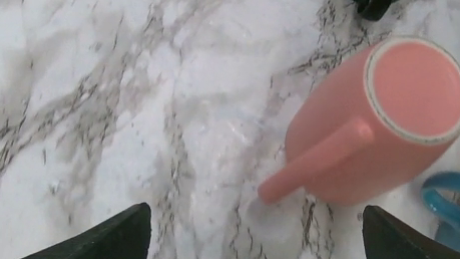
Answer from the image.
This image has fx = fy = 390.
- In a right-to-left scan of the image, is the pink mug met before or after the midpoint?
- Before
- Should a planner that only sees the left half of the picture be able to grasp the pink mug?
- No
